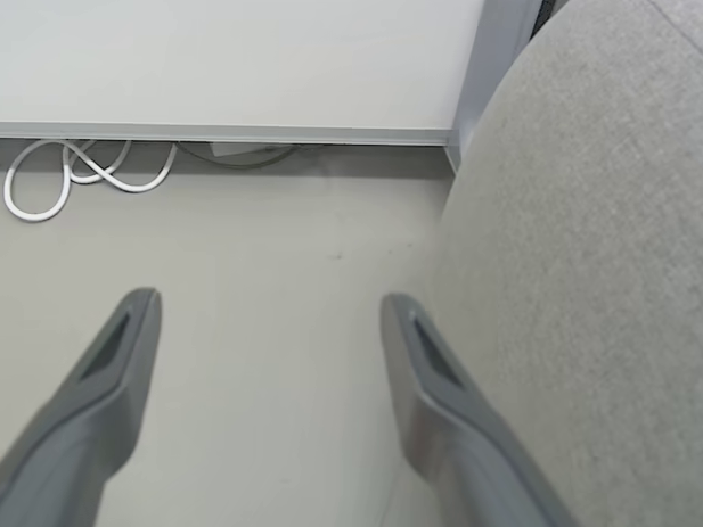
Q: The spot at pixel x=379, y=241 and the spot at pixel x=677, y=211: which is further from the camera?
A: Comparing how far the spot at pixel x=379, y=241 and the spot at pixel x=677, y=211 are from the camera, the farther is the spot at pixel x=379, y=241.
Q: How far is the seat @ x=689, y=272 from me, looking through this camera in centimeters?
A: The distance from the camera to the seat @ x=689, y=272 is 16.0cm.
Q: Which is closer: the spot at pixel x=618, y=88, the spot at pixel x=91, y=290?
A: The spot at pixel x=618, y=88 and the spot at pixel x=91, y=290 differ in depth, and the closer of them is the spot at pixel x=618, y=88.
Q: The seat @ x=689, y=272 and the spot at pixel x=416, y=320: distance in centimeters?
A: The real-world distance between the seat @ x=689, y=272 and the spot at pixel x=416, y=320 is approximately 10.1cm.
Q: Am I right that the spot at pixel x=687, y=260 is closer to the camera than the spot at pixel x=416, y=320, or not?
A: No.
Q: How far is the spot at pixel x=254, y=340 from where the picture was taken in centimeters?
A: The camera sees the spot at pixel x=254, y=340 at a depth of 50.2cm.
